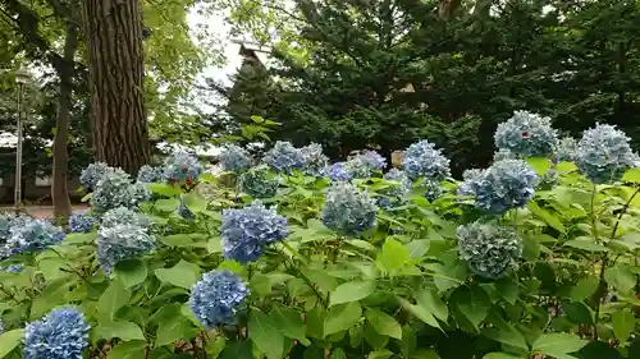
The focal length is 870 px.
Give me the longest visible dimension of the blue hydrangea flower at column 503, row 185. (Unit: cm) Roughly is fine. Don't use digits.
seventeen centimetres

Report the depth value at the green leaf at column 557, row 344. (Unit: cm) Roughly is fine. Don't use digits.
one hundred eighty-nine centimetres

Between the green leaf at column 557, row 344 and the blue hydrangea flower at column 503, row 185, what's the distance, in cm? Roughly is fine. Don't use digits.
thirty-six centimetres

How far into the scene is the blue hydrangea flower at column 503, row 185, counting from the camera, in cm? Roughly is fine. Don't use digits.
one hundred ninety-one centimetres

